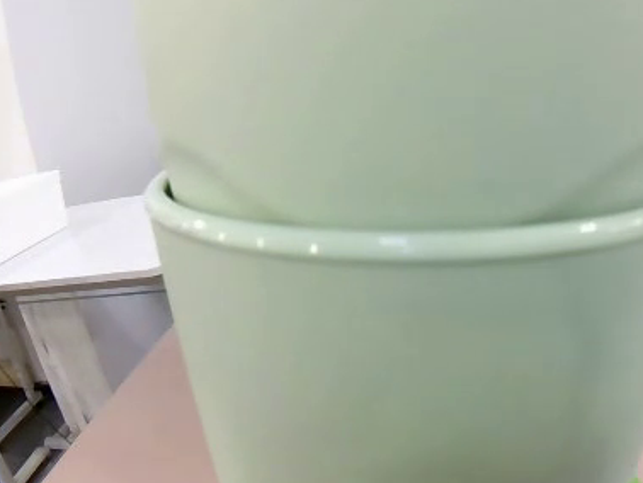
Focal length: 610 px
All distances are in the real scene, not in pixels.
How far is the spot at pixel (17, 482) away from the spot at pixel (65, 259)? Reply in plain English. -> The Euclidean distance from the spot at pixel (17, 482) to the spot at pixel (65, 259) measures 122.8 cm.
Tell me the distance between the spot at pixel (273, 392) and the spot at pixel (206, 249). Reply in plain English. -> Taking depth into account, the spot at pixel (273, 392) and the spot at pixel (206, 249) are 1.9 cm apart.
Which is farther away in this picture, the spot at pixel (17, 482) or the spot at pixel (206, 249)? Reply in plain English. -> Seen from the camera, of the spot at pixel (17, 482) and the spot at pixel (206, 249) the further one is the spot at pixel (17, 482).
